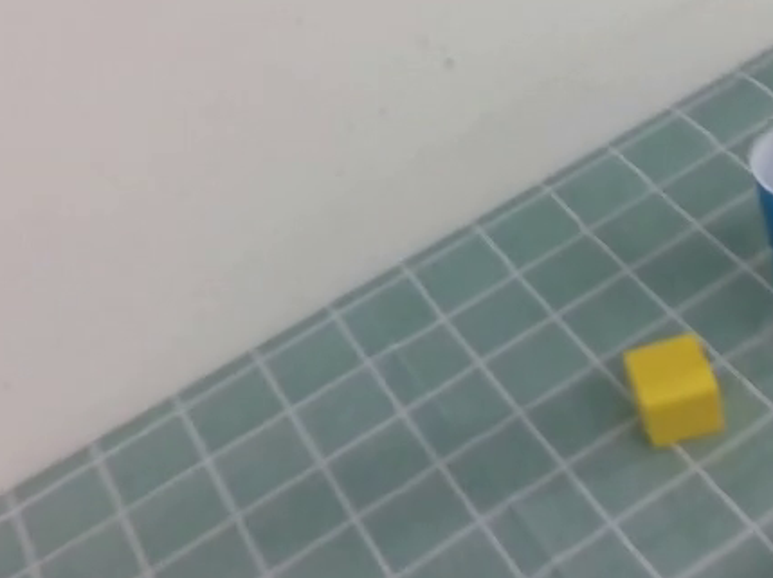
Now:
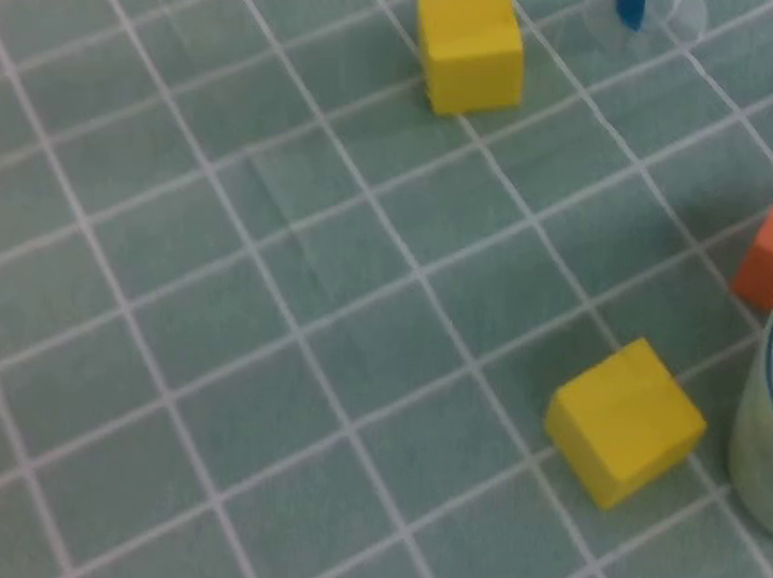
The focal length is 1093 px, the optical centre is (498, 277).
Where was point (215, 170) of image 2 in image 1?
[486, 521]
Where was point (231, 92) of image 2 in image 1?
[489, 453]
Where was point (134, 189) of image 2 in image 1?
[426, 546]
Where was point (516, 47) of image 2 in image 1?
[711, 385]
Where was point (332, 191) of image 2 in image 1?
[582, 525]
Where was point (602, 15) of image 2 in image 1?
out of view
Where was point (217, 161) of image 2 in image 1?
[486, 513]
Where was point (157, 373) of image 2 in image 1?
out of view
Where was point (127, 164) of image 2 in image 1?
[418, 526]
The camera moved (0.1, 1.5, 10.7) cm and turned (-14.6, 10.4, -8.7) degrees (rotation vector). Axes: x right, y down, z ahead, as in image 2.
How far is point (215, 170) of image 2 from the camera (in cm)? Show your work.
Same point in image 1: (486, 521)
Lens distortion: small
Corrected for the turn = (486, 521) rotated by (14.6, -10.4, 8.7) degrees = (271, 221)
Disparity in x = 271 − 215 = 56 px
Pixels from centre = 271 − 498 = -227 px
Depth = (focal length × move right − pixels from centre × move ahead) ÷ disparity = (1093 × 0.1 − (-227) × 10.7) ÷ 56 = (109.3 − (-2428.9)) ÷ 56 = 2538.2 ÷ 56 = 45.3 cm
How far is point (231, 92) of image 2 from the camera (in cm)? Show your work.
Same point in image 1: (489, 453)
Lens distortion: small
Corrected for the turn = (489, 453) rotated by (14.6, -10.4, 8.7) degrees = (283, 155)
Disparity in y = 155 − 92 = 63 px
Pixels from centre = 155 − 277 = -122 px
Depth = (focal length × move down − pixels from centre × move ahead) ÷ disparity = (1093 × 1.5 − (-122) × 10.7) ÷ 63 = (1639.5 − (-1305.4)) ÷ 63 = 2944.9 ÷ 63 = 46.7 cm
